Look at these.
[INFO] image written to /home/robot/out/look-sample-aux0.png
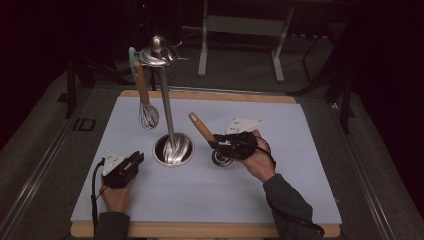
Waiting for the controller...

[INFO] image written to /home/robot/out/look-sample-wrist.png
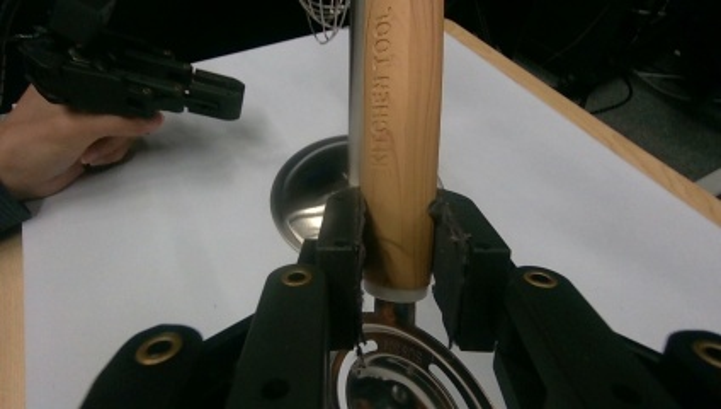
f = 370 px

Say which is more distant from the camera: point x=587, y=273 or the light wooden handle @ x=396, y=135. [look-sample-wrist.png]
point x=587, y=273
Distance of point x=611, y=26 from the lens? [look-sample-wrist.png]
roughly 1.234 metres
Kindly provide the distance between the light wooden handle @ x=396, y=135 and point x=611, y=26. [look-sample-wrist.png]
roughly 1.529 metres
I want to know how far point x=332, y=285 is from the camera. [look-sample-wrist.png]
roughly 0.076 metres
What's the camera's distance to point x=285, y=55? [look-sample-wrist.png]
roughly 0.452 metres
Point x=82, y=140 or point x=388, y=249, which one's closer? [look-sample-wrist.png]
point x=388, y=249
